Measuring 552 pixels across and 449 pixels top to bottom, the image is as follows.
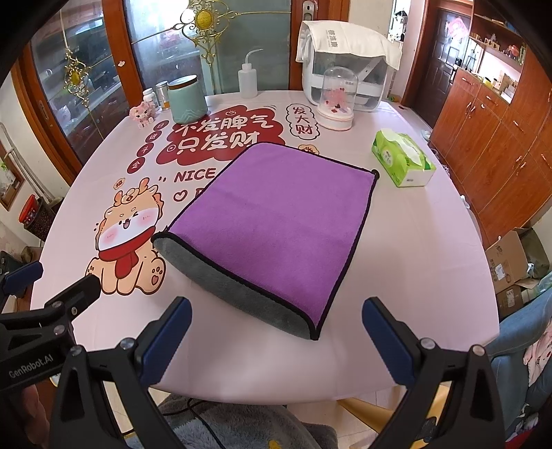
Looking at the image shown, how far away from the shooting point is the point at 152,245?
12.82 inches

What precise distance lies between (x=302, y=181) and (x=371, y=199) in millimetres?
137

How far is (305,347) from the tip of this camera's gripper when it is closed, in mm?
166

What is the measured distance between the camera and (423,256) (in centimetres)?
31.2

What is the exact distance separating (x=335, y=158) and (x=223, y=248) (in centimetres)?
31.3

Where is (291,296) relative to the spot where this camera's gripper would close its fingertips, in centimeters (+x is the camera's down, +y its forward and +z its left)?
(4.4, 15.2, -1.9)

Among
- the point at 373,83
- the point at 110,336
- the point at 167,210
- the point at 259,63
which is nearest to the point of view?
the point at 110,336

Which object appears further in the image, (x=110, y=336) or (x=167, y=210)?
(x=167, y=210)

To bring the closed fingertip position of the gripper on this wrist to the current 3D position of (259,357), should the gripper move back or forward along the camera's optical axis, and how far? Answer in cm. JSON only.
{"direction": "forward", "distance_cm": 11.4}

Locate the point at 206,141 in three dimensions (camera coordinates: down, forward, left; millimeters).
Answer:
(-245, 475, 179)

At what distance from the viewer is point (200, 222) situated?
0.343m

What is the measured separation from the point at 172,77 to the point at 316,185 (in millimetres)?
743

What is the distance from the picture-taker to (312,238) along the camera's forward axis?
1.072 ft

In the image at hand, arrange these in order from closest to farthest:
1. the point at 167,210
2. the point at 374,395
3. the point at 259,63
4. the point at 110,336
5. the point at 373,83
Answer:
the point at 110,336 → the point at 167,210 → the point at 373,83 → the point at 259,63 → the point at 374,395

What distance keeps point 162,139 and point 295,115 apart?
39.2 centimetres

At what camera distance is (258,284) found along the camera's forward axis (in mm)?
290

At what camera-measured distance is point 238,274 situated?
29.7cm

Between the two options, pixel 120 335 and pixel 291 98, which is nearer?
pixel 120 335

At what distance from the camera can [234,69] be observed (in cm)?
61.0

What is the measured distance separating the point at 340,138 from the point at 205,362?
1.810 ft

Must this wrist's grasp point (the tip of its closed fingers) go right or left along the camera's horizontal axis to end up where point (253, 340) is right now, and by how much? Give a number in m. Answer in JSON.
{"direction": "left", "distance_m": 0.031}

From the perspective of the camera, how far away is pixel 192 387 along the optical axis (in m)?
0.217

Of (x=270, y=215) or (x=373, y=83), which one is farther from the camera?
(x=373, y=83)

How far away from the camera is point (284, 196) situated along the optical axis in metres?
0.370

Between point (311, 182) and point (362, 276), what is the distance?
0.195 meters

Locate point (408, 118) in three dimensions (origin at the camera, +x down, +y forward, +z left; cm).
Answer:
(-163.3, 212.3, -181.1)

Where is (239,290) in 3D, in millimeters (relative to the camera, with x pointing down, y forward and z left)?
(70, 272, 49)
